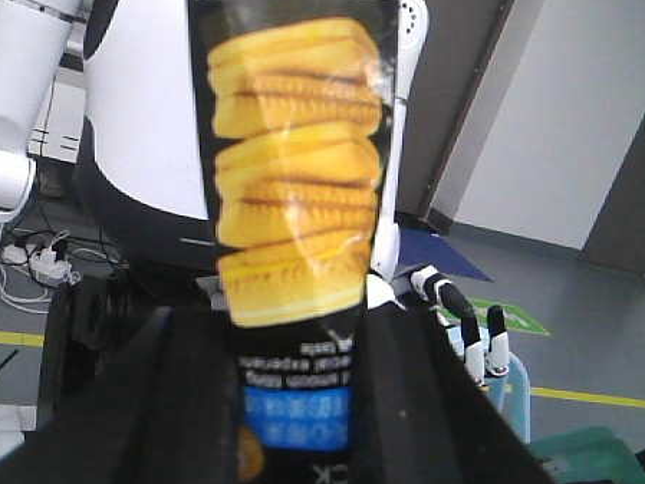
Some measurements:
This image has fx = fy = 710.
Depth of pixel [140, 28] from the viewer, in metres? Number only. 0.707
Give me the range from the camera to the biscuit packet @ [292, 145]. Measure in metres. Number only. 0.086
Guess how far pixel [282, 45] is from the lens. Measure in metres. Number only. 0.083
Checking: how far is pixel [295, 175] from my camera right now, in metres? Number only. 0.087
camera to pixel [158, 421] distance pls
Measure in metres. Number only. 0.087
